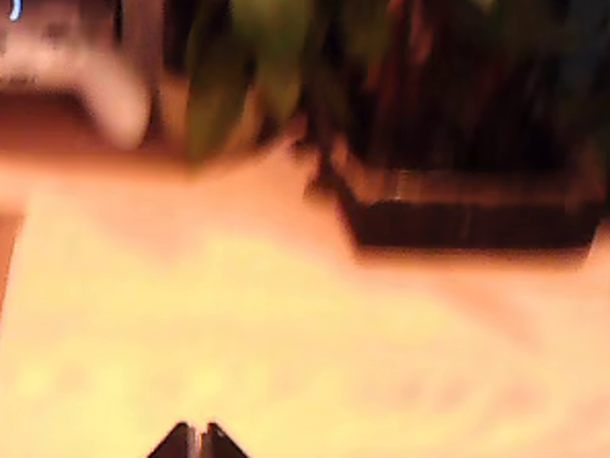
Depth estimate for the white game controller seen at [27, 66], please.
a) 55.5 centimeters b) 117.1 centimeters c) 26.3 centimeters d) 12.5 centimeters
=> a
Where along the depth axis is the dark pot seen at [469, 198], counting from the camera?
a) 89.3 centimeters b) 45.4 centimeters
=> b
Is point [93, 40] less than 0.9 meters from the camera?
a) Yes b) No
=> a
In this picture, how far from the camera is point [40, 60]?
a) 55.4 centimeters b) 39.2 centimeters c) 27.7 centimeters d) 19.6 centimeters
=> a
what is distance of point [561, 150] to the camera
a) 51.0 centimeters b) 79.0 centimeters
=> a
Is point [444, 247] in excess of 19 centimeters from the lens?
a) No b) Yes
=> b
